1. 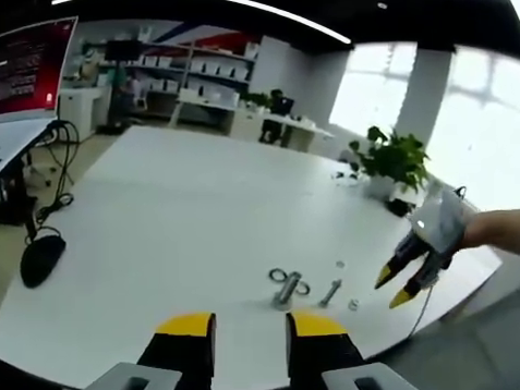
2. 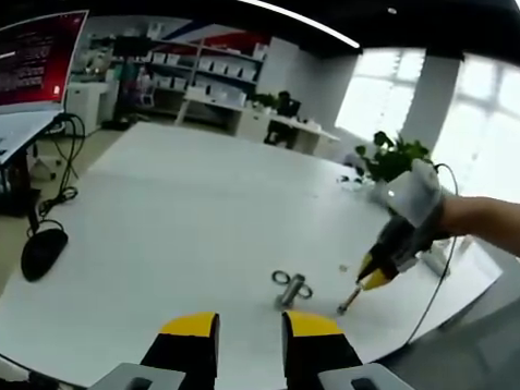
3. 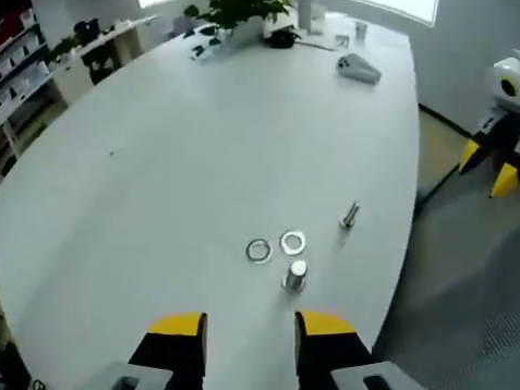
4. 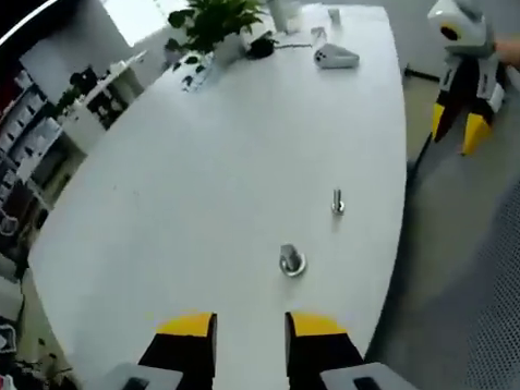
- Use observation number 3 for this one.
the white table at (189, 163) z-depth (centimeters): 40.8
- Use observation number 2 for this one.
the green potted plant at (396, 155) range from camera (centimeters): 93.2
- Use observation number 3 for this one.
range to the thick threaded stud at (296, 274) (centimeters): 22.4
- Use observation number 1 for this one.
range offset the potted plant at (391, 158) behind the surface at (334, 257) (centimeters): 44.4
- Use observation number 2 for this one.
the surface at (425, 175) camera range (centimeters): 23.2
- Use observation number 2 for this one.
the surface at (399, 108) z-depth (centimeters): 286.3
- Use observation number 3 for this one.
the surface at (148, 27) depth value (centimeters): 237.9
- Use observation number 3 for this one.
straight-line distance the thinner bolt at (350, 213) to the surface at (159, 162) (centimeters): 35.2
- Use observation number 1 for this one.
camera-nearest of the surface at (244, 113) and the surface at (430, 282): surface at (430, 282)
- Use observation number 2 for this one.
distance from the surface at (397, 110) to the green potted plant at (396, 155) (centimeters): 270.3
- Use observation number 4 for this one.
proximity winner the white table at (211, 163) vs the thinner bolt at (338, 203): thinner bolt
